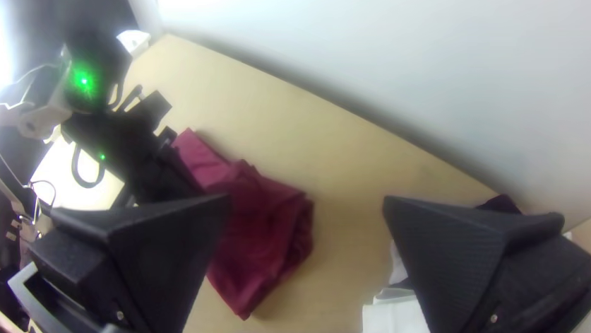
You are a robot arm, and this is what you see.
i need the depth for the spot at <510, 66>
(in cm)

around 26.1 cm

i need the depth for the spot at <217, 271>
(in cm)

around 33.2 cm

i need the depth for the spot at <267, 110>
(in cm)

around 48.3 cm

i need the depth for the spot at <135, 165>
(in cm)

around 20.5 cm

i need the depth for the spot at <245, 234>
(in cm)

around 36.2 cm

